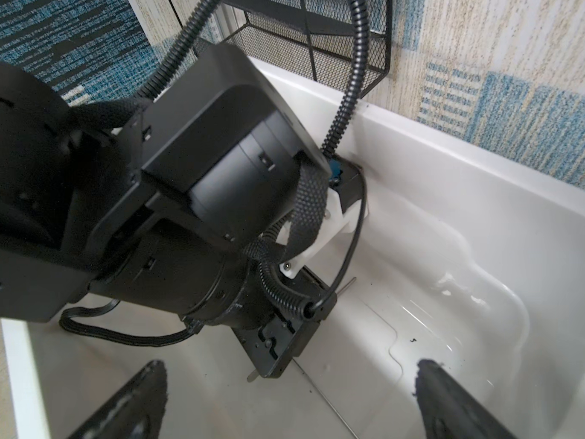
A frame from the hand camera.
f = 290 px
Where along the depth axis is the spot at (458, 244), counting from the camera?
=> That's 184 millimeters.
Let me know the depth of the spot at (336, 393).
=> That's 250 millimeters.
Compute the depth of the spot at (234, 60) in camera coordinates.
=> Approximately 105 millimeters.
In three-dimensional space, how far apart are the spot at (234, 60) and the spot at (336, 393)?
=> Roughly 250 millimeters in a straight line.
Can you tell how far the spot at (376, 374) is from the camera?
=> Its depth is about 253 millimeters.
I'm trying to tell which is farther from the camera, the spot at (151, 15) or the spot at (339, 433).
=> The spot at (151, 15) is deeper.
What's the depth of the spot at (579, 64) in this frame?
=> Estimated at 249 millimeters.
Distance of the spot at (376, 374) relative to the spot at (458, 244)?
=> 135 millimeters or so.
